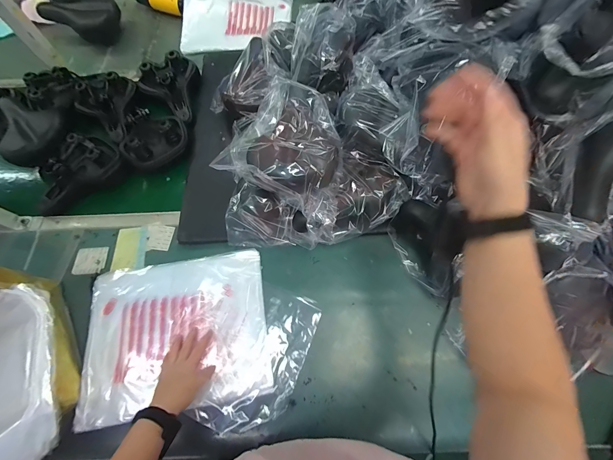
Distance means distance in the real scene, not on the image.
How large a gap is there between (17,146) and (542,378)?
115.0 cm

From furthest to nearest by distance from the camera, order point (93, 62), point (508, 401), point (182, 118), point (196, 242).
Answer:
point (93, 62) > point (182, 118) > point (196, 242) > point (508, 401)

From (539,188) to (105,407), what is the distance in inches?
36.88

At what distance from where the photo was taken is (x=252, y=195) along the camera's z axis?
617 mm

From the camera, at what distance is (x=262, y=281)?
2.150 feet

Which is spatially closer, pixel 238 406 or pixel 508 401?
pixel 508 401

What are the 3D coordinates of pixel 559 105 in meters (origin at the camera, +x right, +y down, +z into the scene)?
(0.474, -0.233, 0.513)

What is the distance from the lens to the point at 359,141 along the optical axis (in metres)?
0.61

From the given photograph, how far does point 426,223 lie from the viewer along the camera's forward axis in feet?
2.14

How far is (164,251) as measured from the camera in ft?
2.27

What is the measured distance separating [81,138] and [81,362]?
550 mm

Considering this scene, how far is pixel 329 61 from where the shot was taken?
0.63 m

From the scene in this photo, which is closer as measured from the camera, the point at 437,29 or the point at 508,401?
the point at 508,401

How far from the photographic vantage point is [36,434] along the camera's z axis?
0.44 meters

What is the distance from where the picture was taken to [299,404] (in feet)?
1.81

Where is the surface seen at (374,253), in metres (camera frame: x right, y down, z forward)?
(0.165, 0.056, 0.672)

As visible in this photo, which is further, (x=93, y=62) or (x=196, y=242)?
(x=93, y=62)

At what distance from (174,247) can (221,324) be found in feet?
0.77

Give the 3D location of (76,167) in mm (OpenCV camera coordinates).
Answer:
(-600, -163, 718)

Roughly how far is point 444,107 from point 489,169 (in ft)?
0.34

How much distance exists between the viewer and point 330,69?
2.097 feet

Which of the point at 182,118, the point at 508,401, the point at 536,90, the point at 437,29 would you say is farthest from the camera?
the point at 182,118

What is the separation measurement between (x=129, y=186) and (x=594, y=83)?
3.544 feet
